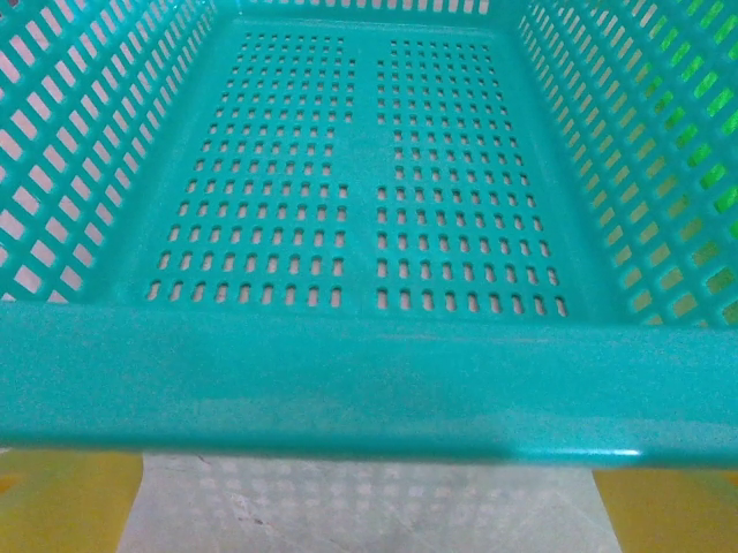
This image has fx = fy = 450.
Judging from the image, how far is the surface at (182,433) from the surface at (392,61)? Report lengths in millimetres. 282
i need the depth for the surface at (239,373)
Report lengths in millimetres. 64
Point to the teal basket. (369,381)
